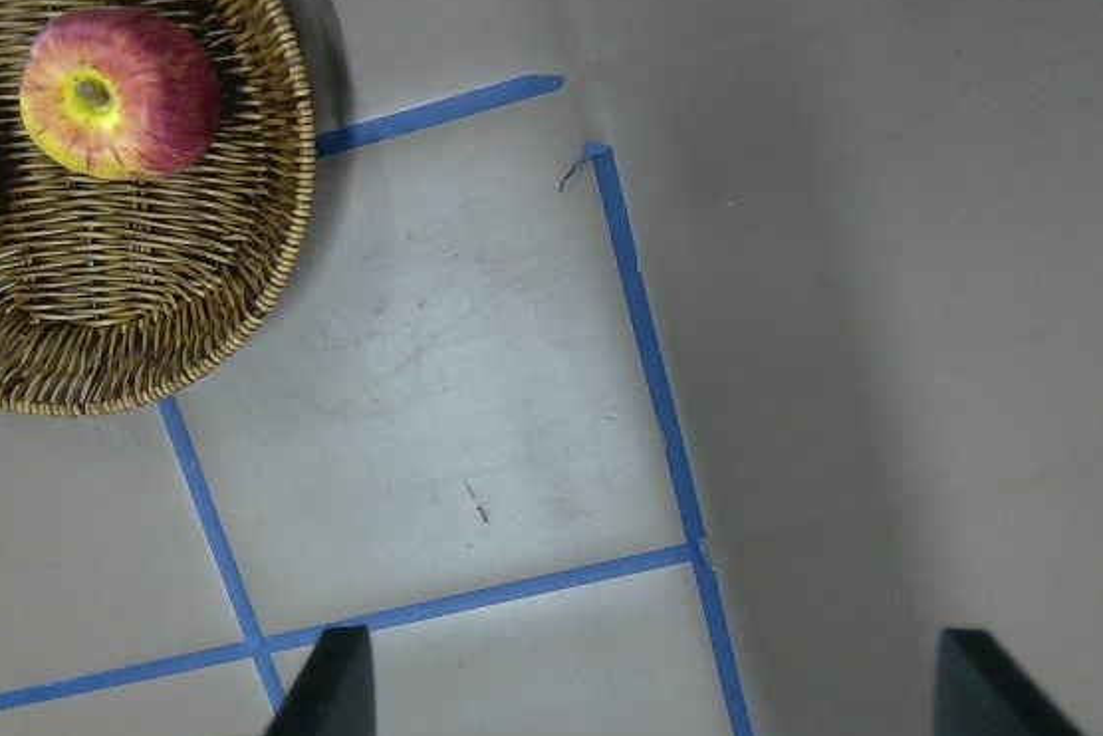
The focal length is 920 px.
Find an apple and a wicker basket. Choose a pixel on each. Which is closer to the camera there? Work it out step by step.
Apple: at (120, 88), depth ≈ 35.0 cm
Wicker basket: at (102, 292), depth ≈ 43.0 cm
Compare the depths: 35.0 < 43.0
Answer: apple
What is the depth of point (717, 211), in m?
0.415
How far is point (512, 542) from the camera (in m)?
0.455
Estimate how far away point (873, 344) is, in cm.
42.5
